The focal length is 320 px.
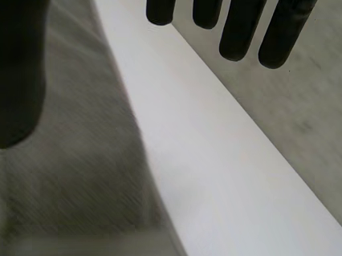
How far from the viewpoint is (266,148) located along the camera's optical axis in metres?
0.628

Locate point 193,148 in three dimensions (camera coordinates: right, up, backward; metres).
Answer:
(0.034, -0.029, -0.476)

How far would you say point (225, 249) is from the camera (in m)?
0.385

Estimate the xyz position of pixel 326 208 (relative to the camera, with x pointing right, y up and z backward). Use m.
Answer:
(0.297, -0.153, -0.627)

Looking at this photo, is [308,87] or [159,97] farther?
[308,87]

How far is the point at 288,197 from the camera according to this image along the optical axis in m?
0.559

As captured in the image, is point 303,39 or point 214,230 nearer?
point 214,230

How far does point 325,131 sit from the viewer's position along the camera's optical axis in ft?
2.007

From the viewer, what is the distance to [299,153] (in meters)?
0.644

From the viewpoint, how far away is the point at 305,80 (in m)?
0.620

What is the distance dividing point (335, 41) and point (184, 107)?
311 millimetres

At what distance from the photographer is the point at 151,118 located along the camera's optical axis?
45.6 centimetres

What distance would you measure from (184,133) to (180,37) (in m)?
0.334

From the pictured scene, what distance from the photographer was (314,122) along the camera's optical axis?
0.621 metres

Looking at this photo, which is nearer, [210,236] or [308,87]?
[210,236]

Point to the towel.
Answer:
(64, 158)

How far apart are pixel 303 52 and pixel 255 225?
356mm

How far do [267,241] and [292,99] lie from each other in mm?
308
